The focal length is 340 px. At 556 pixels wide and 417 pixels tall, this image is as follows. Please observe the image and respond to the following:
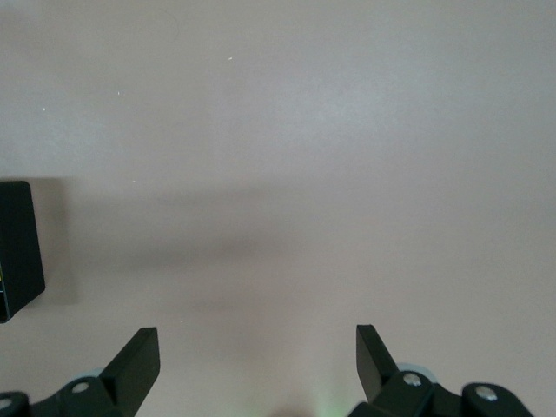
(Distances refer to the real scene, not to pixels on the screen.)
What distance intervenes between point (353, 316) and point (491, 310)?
0.888 ft

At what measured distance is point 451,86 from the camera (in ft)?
1.891

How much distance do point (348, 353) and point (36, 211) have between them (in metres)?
0.673

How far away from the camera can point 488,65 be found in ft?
1.863

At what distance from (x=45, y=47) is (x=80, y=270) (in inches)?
16.21

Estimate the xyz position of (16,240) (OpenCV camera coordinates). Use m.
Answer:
(-0.461, 0.053, 0.582)

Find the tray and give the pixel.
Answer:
[17,252]

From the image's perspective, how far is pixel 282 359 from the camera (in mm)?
687

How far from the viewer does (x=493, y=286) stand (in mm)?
644

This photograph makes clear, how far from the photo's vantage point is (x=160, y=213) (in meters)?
0.633

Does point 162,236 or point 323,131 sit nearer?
point 323,131

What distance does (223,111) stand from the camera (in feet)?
1.949

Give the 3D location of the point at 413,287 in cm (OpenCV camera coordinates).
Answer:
(25.9, 15.1, 64.9)

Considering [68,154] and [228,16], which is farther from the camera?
[68,154]

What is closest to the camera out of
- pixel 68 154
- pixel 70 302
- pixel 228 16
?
pixel 228 16

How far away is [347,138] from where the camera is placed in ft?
1.962

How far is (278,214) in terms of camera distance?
2.060 feet

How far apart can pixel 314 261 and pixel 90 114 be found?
492 mm
